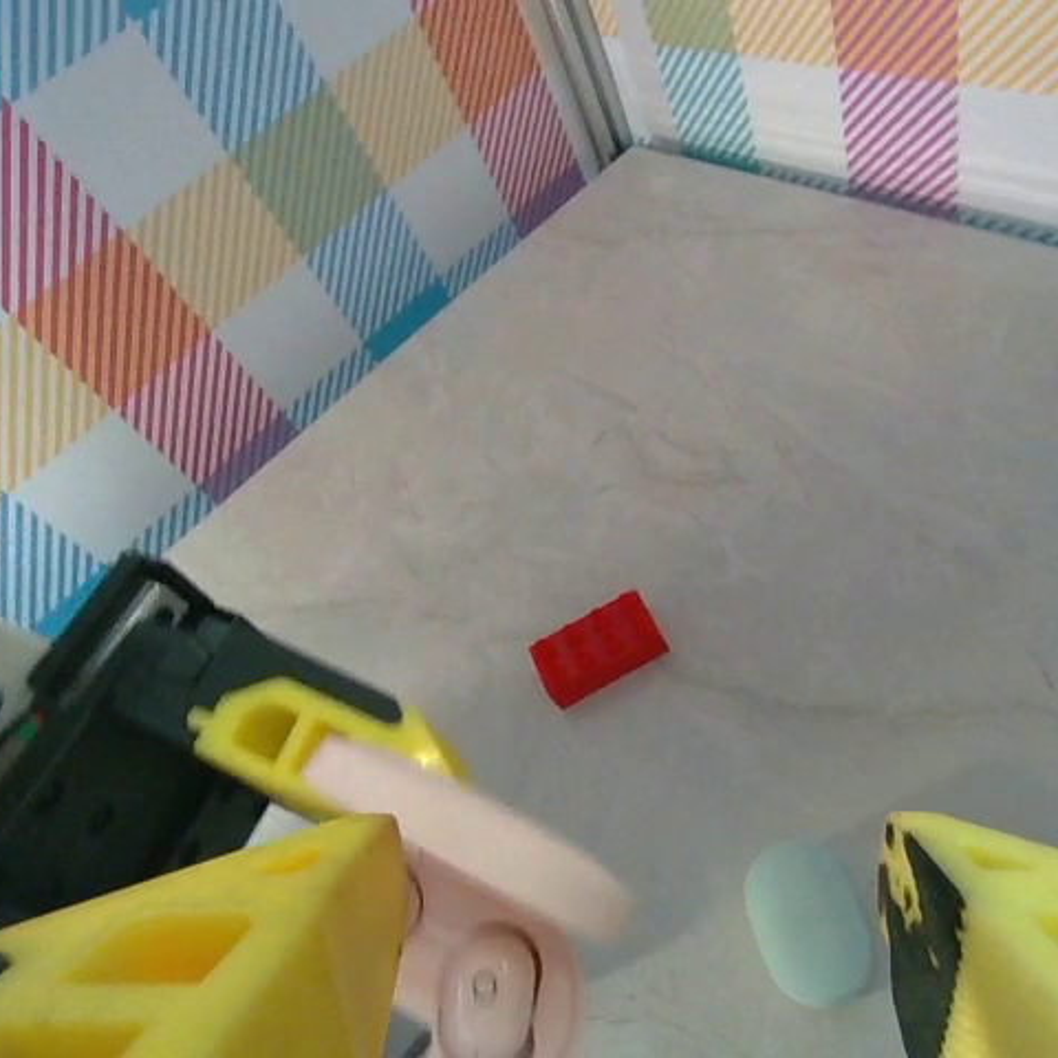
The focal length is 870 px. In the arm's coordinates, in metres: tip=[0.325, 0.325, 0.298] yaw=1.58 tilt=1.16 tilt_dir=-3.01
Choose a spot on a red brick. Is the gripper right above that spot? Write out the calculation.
Red brick: at (600, 646)
Where the gripper would land: below the picture
Error right in the picture ≈ -0.092 m
Error up in the picture ≈ 0.199 m
Picture right, in the arm's axes = (cos(yaw), sin(yaw)) = (cos(1.58), sin(1.58)) = (-0.009, 1.000)
Picture up, in the arm's axes = (-sin(yaw), cos(yaw)) = (-1.000, -0.009)
Move = error right · picture right + error up · picture up = -0.092 · (-0.009, 1.000) + 0.199 · (-1.000, -0.009) = (-0.198, -0.094) m
Goal = tip + move = (0.325, 0.325) + (-0.198, -0.094) = (0.127, 0.231) m
Distance to move = √((-0.198)² + (-0.094)²) = 0.219 m
Lined up (within 0.02 m)? 0.219 ≥ 0.02, so no
